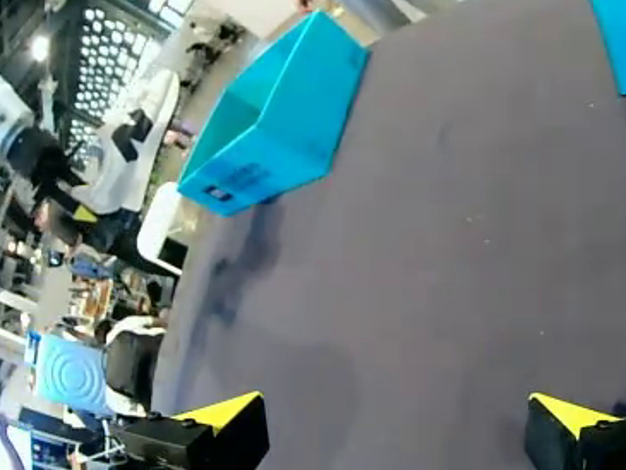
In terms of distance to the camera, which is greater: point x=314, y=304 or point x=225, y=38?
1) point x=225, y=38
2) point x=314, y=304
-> 1) point x=225, y=38
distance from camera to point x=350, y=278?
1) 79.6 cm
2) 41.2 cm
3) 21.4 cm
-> 2) 41.2 cm
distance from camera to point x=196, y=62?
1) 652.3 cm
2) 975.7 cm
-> 1) 652.3 cm
